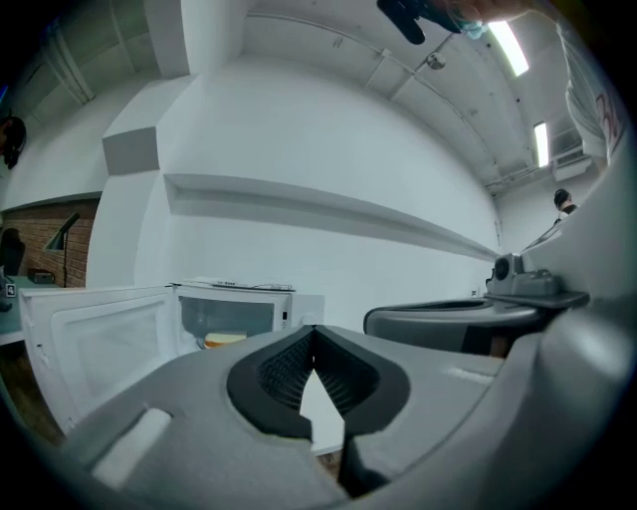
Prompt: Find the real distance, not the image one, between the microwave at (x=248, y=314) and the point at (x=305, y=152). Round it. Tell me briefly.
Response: It's about 0.85 metres.

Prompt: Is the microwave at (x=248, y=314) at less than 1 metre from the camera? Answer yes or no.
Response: yes

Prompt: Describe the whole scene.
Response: A wide fisheye view looks past a grey gripper with black, ridged pads toward a white microwave with its door open. Another grey device sits to the right, and white walls rise behind. A brick section and a desk lamp are visible at the left, and people are partly in view at the right.

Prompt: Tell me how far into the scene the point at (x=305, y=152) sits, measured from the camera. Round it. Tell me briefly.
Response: I'd say 0.72 metres.

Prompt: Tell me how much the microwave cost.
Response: I can't tell the microwave's price from this photo.

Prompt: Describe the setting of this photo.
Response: It's an indoor room with white walls, exposed ceiling pipes and bright strip lights.

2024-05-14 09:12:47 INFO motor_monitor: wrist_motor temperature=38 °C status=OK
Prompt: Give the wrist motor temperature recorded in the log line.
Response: 38 °C

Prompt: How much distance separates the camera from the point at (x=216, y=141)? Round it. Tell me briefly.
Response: About 0.57 metres from the camera.

